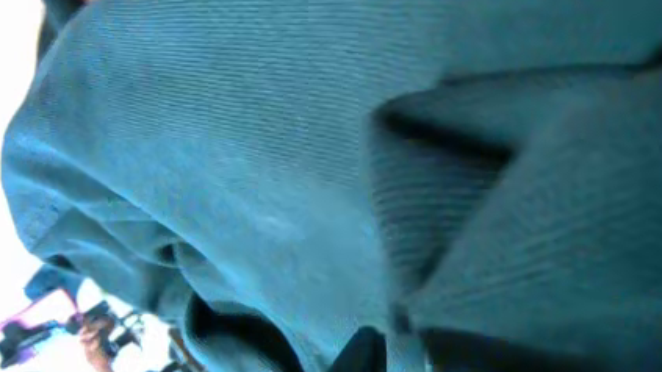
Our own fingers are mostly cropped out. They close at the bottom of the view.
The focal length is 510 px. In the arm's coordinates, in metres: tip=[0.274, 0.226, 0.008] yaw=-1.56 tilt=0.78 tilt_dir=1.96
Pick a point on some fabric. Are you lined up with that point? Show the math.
Fabric: pixel (493, 121)
Spot straight below the gripper: (411, 346)
Error right in the image ≈ 0.004 m
Error up in the image ≈ 0.048 m
Image right, in the arm's axes = (cos(yaw), sin(yaw)) = (cos(-1.56), sin(-1.56)) = (0.011, -1.000)
Image up, in the arm's axes = (-sin(yaw), cos(yaw)) = (1.000, 0.011)
Move = error right × image right + error up × image up = 0.004 × (0.011, -1.000) + 0.048 × (1.000, 0.011) = (0.048, -0.003) m
New position = tip + move = (0.274, 0.226) + (0.048, -0.003) = (0.322, 0.223) m
Distance to move = √(0.048² + (-0.003)²) = 0.048 m
Lined up (within 0.02 m)? 0.048 ≥ 0.02, so no
